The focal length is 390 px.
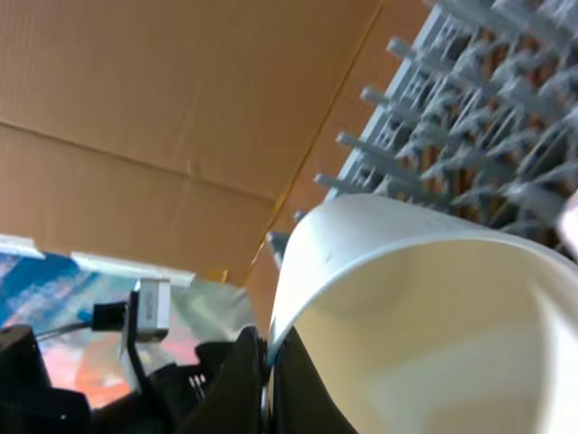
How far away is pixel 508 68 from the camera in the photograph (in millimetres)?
355

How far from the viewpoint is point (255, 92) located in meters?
0.62

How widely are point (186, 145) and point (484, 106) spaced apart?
0.44 m

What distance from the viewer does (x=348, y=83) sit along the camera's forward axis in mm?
645

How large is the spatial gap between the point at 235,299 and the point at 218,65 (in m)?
0.49

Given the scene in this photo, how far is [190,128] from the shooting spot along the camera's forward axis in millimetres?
622

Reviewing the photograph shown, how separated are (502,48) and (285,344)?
40.2 centimetres

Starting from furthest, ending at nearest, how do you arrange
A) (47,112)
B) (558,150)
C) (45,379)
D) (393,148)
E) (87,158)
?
(87,158) → (47,112) → (393,148) → (558,150) → (45,379)

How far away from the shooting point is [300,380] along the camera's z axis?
2.64 inches

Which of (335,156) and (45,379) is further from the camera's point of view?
(335,156)

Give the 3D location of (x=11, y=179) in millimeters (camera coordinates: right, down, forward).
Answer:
(-436, -60, 582)

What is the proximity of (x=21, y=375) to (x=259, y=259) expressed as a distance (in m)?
0.57

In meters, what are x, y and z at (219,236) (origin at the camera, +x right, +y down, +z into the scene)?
(-0.134, 0.038, 0.749)

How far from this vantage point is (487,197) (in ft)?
1.14

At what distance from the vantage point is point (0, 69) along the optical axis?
1.654 feet

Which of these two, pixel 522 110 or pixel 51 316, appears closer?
pixel 522 110

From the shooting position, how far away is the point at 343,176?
0.53m

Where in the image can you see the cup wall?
[448, 326]
